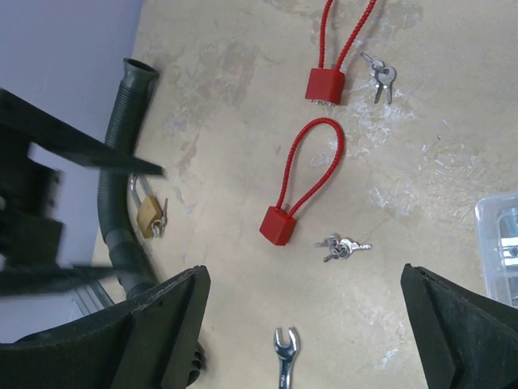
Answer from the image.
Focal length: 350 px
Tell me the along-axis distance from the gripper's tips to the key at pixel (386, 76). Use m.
0.212
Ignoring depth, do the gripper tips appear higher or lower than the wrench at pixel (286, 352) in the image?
higher
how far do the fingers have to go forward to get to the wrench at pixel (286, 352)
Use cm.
5.2
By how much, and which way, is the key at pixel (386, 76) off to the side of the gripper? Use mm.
70 right
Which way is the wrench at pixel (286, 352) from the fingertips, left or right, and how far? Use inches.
0.9 left
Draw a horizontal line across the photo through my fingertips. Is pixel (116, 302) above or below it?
below
